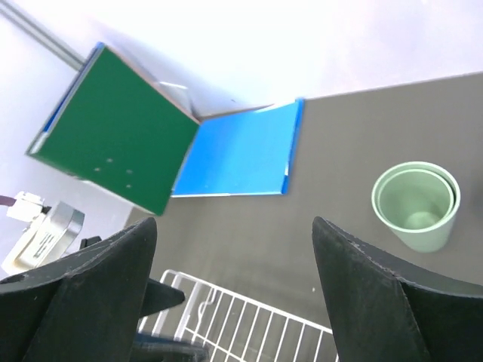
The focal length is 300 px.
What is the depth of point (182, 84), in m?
0.764
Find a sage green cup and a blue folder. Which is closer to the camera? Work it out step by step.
Sage green cup: pixel (415, 197), depth ≈ 40.3 cm
Blue folder: pixel (242, 152), depth ≈ 69.2 cm
Depths: 40.3 < 69.2
Closer to the camera: sage green cup
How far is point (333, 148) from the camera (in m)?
0.573
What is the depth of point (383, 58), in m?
0.518
